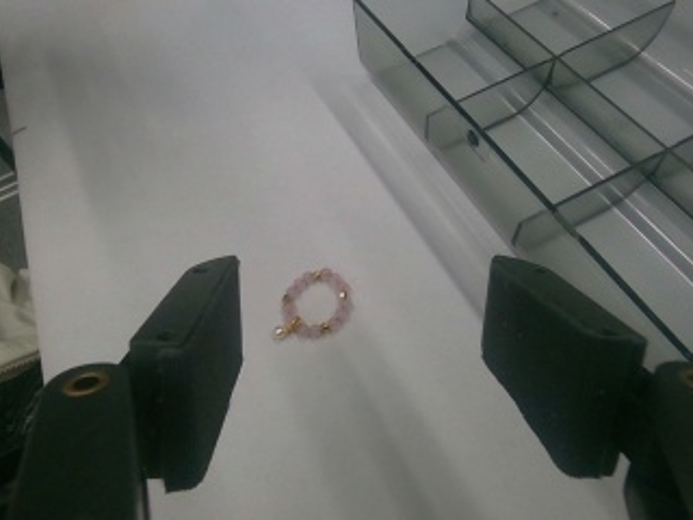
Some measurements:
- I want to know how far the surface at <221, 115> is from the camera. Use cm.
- About 23.9cm.
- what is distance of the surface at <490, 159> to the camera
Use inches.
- About 6.3in.
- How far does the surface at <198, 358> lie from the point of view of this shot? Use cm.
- About 6.8cm.
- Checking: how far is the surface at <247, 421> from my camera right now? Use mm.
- About 163mm.
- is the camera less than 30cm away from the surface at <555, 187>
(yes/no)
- Yes.
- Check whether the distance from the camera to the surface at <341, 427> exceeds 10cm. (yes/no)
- Yes.
